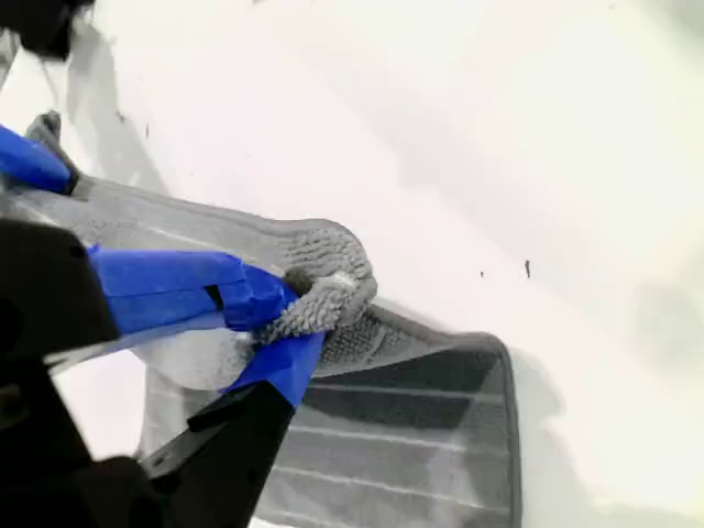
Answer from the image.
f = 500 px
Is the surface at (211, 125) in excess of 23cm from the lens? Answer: Yes.
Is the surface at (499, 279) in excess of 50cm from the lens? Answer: No.
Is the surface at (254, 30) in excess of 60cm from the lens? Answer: No.
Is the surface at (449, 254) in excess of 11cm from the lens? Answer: Yes.
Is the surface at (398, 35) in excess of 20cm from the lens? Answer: Yes.
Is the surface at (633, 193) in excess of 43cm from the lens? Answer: No.
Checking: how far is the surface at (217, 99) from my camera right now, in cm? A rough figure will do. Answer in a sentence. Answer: The depth is 34cm.
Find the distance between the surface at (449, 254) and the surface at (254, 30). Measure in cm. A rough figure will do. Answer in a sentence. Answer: It comes to 20cm.
